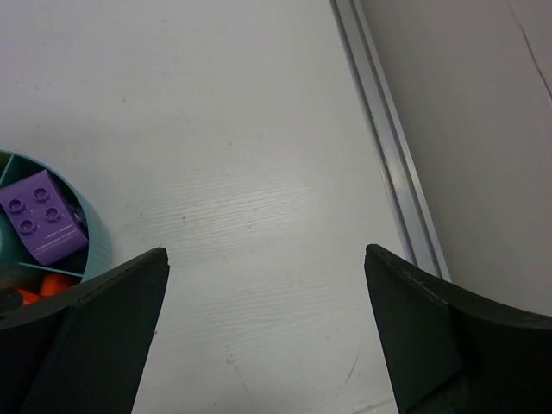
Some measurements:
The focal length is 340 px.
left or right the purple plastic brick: Left.
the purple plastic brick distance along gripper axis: 6.0 centimetres.
